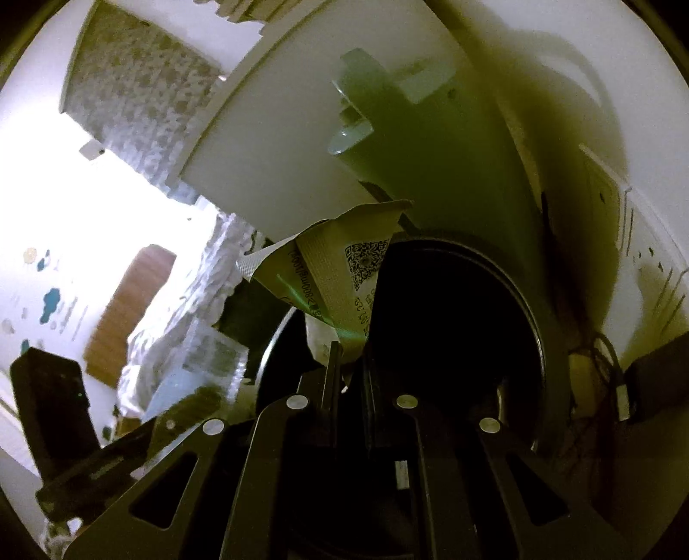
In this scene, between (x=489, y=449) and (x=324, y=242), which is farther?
(x=324, y=242)

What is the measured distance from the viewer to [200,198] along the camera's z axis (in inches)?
75.54

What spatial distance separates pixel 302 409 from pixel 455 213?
25.2 cm

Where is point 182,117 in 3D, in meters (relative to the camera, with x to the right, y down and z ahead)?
(-1.158, -1.197, 1.319)

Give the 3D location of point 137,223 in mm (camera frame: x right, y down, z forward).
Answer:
(-2255, -684, 2139)

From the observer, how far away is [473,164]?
0.214 m

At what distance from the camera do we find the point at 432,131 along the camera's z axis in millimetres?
190

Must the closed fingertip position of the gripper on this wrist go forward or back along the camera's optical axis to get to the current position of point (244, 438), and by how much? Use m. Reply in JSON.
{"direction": "back", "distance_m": 0.058}

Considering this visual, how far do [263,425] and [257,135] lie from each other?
18.49 inches

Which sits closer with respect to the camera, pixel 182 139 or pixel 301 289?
pixel 301 289

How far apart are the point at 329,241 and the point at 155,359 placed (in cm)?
75.2

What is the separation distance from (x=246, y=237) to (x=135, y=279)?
2158 millimetres

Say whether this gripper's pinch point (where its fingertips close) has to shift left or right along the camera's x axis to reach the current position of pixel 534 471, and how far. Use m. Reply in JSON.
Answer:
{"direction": "right", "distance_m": 0.052}

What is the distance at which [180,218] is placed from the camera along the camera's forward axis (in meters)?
2.115

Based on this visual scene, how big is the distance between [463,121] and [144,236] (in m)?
3.185

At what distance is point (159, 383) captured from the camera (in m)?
0.572

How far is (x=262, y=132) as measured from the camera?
39.3 cm

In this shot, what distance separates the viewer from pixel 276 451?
0.205ft

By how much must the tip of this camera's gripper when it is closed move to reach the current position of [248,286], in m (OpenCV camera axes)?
(-0.329, -0.040, 0.711)

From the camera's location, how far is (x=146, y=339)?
67.66 inches

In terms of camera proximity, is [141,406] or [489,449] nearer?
[489,449]

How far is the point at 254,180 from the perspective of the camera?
1.570 feet

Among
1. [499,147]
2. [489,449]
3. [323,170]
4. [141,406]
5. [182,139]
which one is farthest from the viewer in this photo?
[182,139]

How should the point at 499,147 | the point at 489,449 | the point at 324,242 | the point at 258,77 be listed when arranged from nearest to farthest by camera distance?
the point at 489,449
the point at 324,242
the point at 499,147
the point at 258,77

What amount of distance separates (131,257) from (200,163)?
2637 millimetres

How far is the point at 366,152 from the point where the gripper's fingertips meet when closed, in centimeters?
18.2

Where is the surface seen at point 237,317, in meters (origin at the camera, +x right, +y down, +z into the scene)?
(-0.336, 0.091, 0.768)
